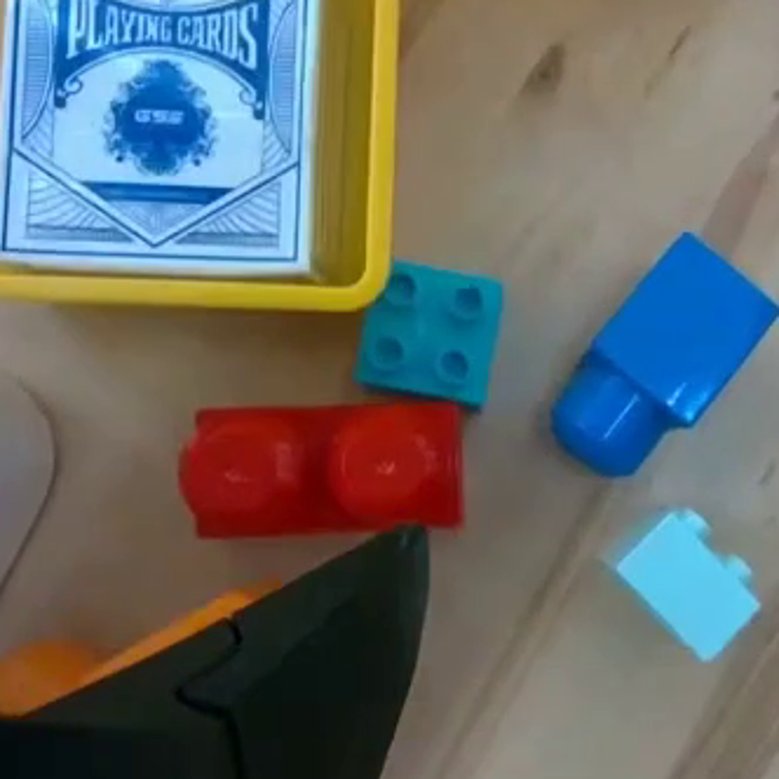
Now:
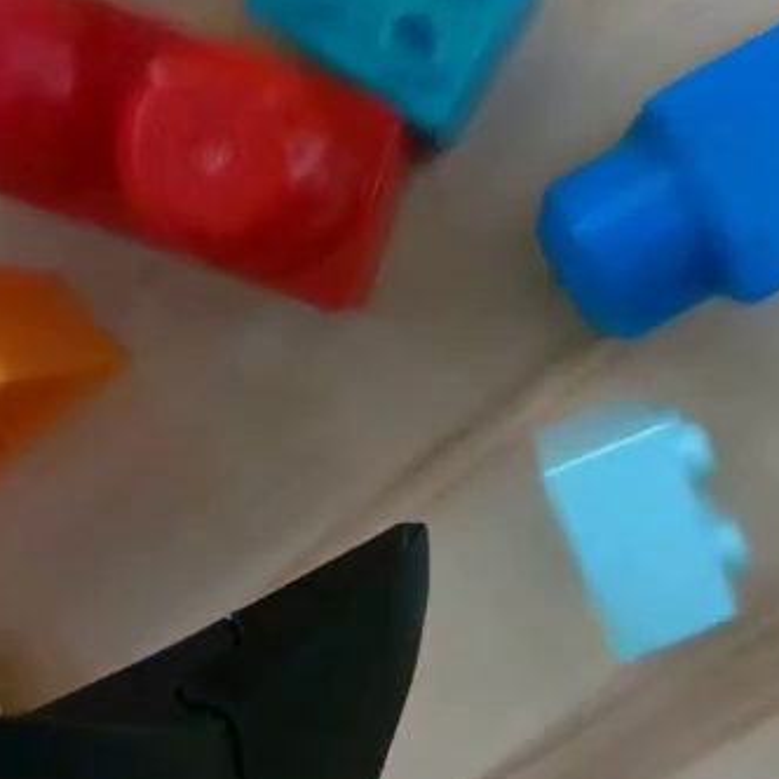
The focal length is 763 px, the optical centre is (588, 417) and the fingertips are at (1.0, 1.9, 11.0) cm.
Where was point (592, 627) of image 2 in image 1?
[681, 650]
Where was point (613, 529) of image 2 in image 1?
[669, 580]
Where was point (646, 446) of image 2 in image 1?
[667, 530]
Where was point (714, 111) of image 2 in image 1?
[628, 336]
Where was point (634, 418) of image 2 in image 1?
[652, 518]
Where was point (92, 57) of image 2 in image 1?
[308, 440]
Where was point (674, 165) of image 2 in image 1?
[617, 370]
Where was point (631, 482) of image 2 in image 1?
[667, 553]
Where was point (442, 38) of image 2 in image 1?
[468, 358]
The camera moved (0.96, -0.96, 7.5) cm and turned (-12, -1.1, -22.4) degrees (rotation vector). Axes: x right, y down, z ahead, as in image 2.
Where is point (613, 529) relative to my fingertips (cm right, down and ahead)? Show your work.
In image 1: (669, 580)
Lens distortion: small
Corrected for the turn = (669, 580) rotated by (12, 1.1, 22.4) degrees = (645, 443)
Shift in y = 443 - 529 = -86 px
Pixels from centre = 443 - 417 = 26 px
Depth = (focal length * move down - pixels from centre * move ahead) / shift = (763 * (-0.96) - 26 * 7.5) / (-86) = (-732.48 - 195) / (-86) = -927.48 / (-86) = 10.8 cm
Right of the camera = (x - centre x) * depth / focal length = (613 - 588) * 10.8 / 763 = 0.4 cm
Down from the camera = (y - centre y) * depth / focal length = (529 - 417) * 10.8 / 763 = 1.6 cm
Offset = (right, down, depth) - fingertips = (0.4, 1.6, 10.8) - (1.0, 1.9, 11.0) = (-0.6, -0.3, -0.2) cm
Would closing now pinch that exact spot? yes
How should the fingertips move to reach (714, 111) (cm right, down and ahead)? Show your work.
In image 1: (628, 336)
Lens distortion: small
Corrected for the turn = (628, 336) rotated by (12, 1.1, 22.4) degrees = (705, 198)
Shift in y = 198 - 111 = 87 px
Pixels from centre = 198 - 417 = -219 px
Depth = (focal length * move down - pixels from centre * move ahead) / shift = (763 * (-0.96) - (-219) * 7.5) / 87 = (-732.48 - (-1642.5)) / 87 = 910.02 / 87 = 10.5 cm
Right of the camera = (x - centre x) * depth / focal length = (714 - 588) * 10.5 / 763 = 1.7 cm
Down from the camera = (y - centre y) * depth / focal length = (111 - 417) * 10.5 / 763 = -4.2 cm
Offset = (right, down, depth) - fingertips = (1.7, -4.2, 10.5) - (1.0, 1.9, 11.0) = (0.7, -6.1, -0.5) cm
Would closing now pinch that exact spot? no
